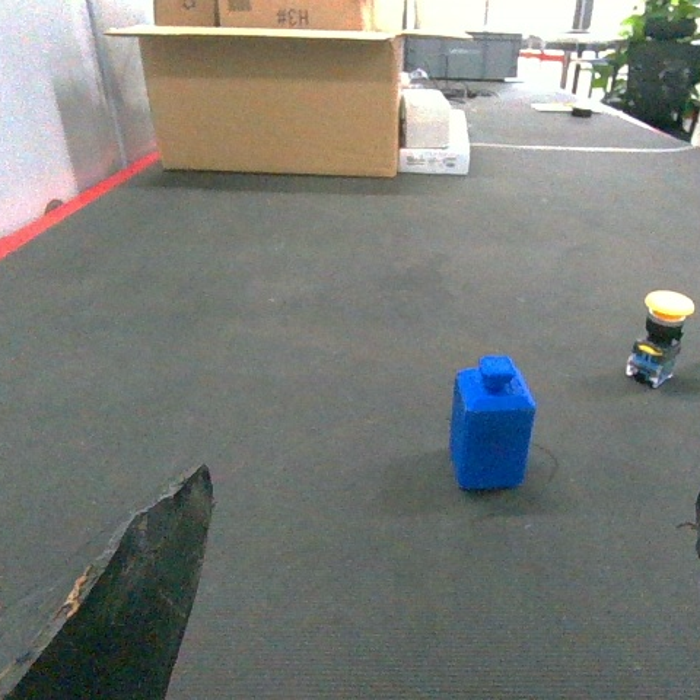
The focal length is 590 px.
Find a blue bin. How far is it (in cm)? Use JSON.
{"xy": [495, 404], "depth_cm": 37.6}
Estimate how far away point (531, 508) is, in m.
0.395
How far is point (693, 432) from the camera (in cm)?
47.1
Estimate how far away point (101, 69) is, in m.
1.094
